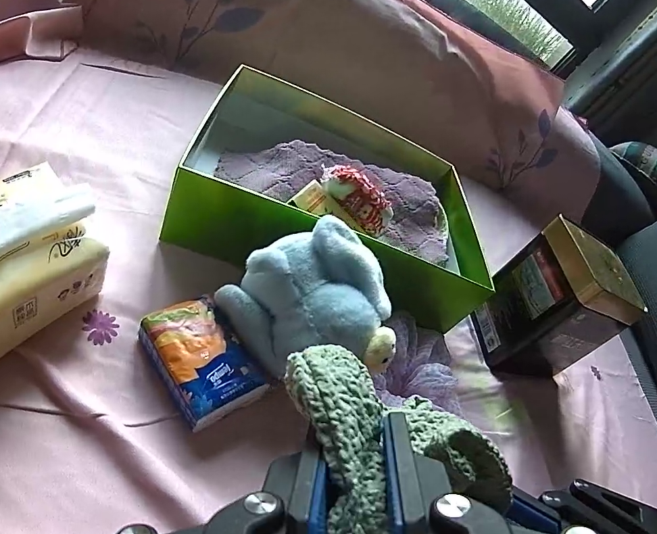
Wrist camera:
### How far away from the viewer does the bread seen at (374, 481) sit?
not in frame

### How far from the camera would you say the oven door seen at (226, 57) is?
oven door not found

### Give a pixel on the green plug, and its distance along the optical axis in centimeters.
not visible

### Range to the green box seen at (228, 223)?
around 28.7 centimetres

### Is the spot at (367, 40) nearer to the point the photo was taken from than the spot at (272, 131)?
no

